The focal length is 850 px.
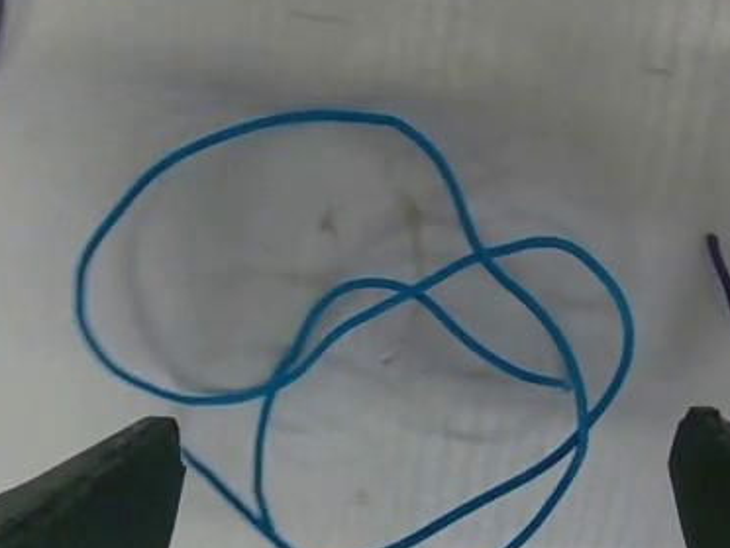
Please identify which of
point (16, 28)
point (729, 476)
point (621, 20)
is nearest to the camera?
point (729, 476)

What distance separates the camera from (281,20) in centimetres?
15.4

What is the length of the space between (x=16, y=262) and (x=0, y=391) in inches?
1.25

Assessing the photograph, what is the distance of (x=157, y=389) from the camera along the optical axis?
0.18 meters

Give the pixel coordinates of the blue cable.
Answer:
(415,289)

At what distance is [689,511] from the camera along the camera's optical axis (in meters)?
0.14

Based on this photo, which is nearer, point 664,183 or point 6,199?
point 664,183

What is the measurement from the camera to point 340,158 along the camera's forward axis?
15.9 cm

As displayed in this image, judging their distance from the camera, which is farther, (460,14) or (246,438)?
(246,438)

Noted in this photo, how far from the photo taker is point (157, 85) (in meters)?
0.16

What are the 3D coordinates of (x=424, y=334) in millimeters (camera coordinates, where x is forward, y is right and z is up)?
(167, 12, -12)

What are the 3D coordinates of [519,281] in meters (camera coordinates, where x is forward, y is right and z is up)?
(0.159, 0.029, -0.002)

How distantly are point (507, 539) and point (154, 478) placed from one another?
0.266 feet

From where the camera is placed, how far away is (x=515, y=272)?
159 mm

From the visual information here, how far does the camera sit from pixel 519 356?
164mm

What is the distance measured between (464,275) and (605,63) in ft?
0.15

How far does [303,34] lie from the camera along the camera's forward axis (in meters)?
0.15

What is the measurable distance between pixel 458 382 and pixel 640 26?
74 mm
